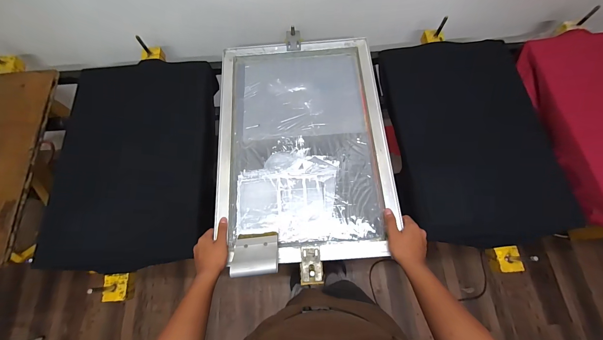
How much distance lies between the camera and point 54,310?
1334mm

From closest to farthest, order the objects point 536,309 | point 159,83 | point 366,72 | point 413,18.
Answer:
point 366,72 → point 159,83 → point 413,18 → point 536,309

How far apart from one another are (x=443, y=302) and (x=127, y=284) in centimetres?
71.2

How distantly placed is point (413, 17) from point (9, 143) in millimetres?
1515

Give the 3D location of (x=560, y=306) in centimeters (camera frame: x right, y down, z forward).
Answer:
(135.4, 70.9, 135.1)

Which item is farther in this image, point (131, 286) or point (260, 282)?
point (260, 282)

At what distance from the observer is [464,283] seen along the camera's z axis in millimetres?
1389

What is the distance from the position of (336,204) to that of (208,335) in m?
1.14

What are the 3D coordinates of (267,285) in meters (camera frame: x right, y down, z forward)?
(-0.184, 0.620, 1.390)

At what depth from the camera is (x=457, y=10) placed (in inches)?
43.72

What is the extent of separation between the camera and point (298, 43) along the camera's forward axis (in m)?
0.83

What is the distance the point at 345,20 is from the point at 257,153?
780 mm

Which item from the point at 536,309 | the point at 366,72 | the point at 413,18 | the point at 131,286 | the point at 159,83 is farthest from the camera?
the point at 536,309

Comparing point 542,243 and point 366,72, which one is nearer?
point 366,72

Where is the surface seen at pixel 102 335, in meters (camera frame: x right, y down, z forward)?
(-0.995, 0.828, 1.295)

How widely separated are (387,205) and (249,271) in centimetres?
36.3

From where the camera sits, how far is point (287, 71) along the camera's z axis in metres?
0.83

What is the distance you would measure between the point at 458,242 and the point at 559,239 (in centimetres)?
62.9

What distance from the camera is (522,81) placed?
0.87 meters

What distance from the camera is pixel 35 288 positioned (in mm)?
1318

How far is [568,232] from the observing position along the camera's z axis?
1408mm

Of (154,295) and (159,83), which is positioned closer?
(159,83)

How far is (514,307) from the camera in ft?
4.43
